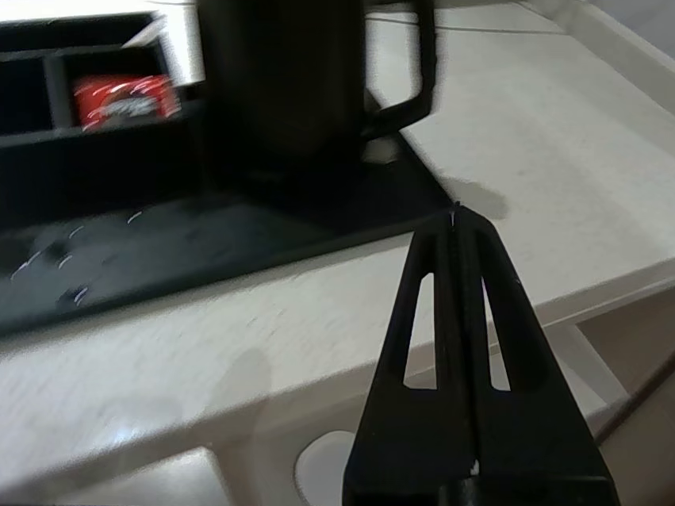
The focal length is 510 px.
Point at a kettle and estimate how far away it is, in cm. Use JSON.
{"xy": [278, 5], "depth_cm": 30.1}
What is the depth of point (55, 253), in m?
0.34
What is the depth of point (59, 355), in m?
0.30
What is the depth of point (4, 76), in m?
0.38
